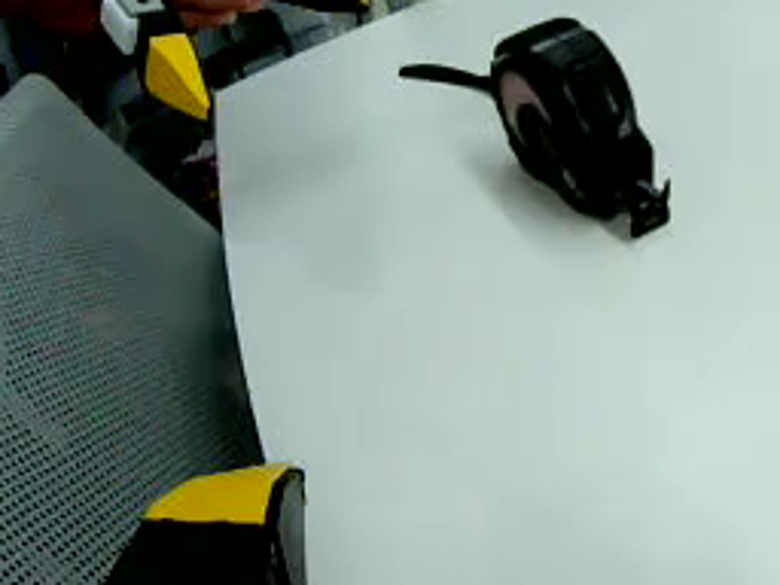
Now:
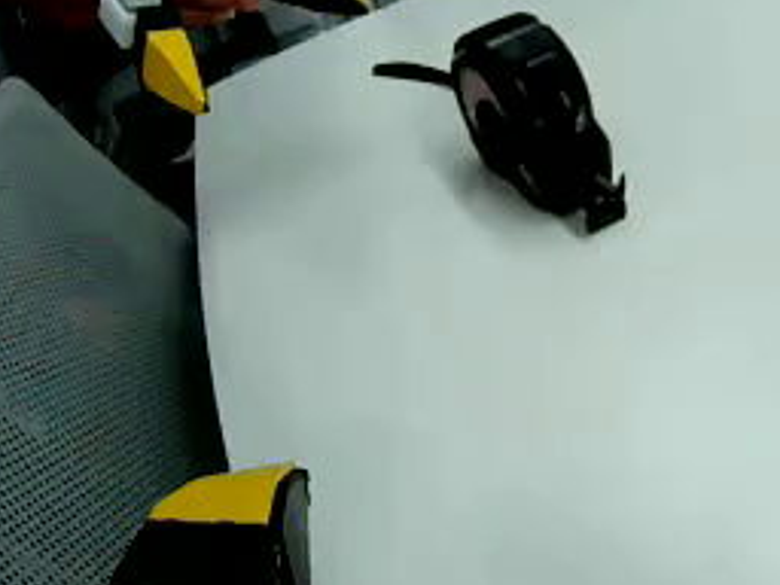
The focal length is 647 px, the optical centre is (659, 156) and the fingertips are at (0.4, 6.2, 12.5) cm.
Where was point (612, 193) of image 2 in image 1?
[656, 199]
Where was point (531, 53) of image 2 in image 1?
[577, 57]
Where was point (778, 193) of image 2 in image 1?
out of view
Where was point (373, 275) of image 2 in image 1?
[396, 277]
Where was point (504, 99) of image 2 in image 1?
[549, 103]
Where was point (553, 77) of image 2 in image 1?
[598, 82]
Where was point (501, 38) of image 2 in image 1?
[545, 42]
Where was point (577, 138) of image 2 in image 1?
[620, 143]
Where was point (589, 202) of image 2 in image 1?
[633, 207]
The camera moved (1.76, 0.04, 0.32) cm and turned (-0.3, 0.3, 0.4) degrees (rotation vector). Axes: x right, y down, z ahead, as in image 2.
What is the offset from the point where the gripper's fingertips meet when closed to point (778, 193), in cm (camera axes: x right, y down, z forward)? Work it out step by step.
Same point in image 1: out of view, so can't triangulate
Estimated depth ≈ 30.7 cm
Right of the camera = (x - centre x) × depth / focal length = (778 - 659) × 30.7 / 647 = 5.6 cm
Down from the camera = (y - centre y) × depth / focal length = (193 - 156) × 30.7 / 647 = 1.8 cm
Offset = (right, down, depth) - fingertips = (5.6, 1.8, 30.7) - (0.4, 6.2, 12.5) = (5.2, -4.4, 18.2) cm
Between the fingers? no
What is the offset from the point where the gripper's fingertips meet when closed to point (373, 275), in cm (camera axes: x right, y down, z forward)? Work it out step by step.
Same point in image 1: (396, 277)
Lens distortion: too large to triangulate
Estimated depth ≈ 28.9 cm
Right of the camera ≈ -13.9 cm
Down from the camera ≈ 5.8 cm
Offset = (right, down, depth) - fingertips = (-13.9, 5.8, 28.9) - (0.4, 6.2, 12.5) = (-14.3, -0.4, 16.4) cm
Between the fingers? no
